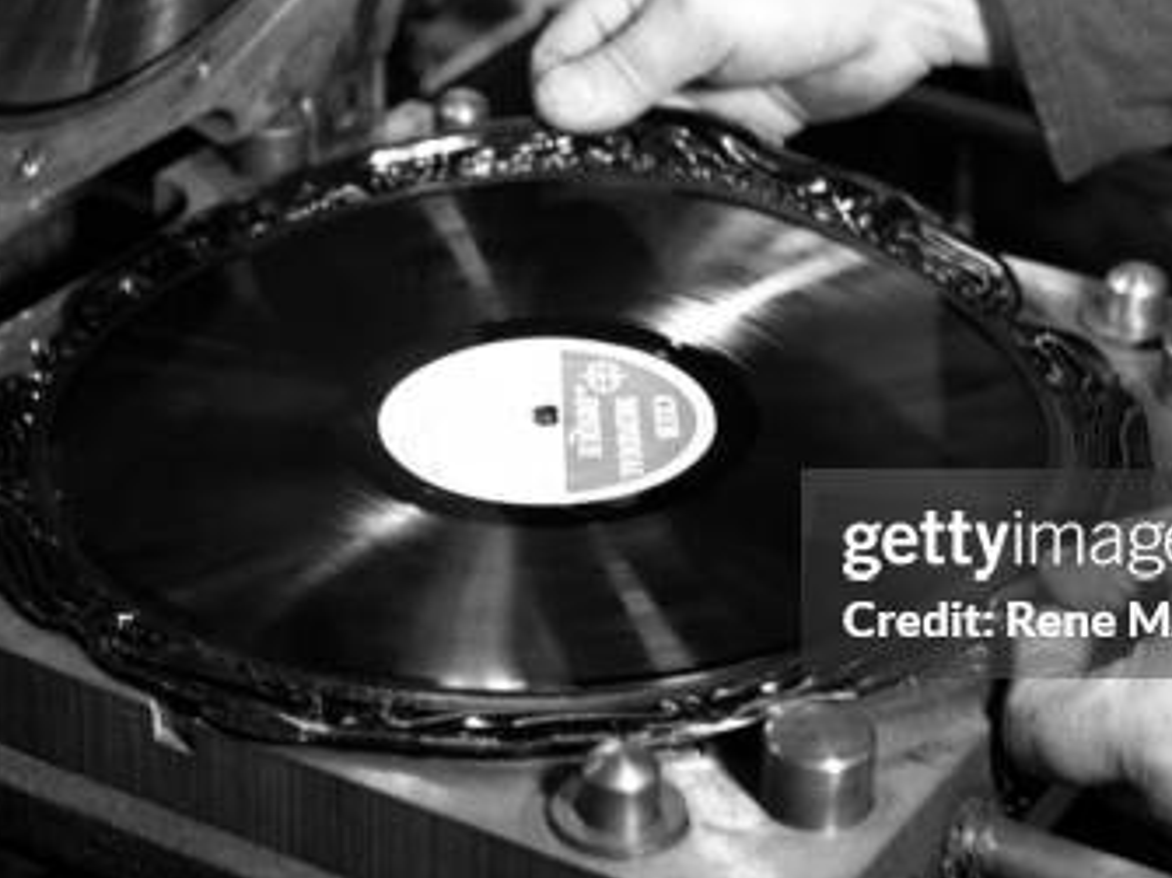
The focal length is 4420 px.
d(the cylindrical metal pin @ (820, 764), the record label @ (547, 421)) ... 0.2m
farther one between the record label and the cylindrical metal pin @ (820, 764) ... the record label
the record label real-world length ... 0.1m
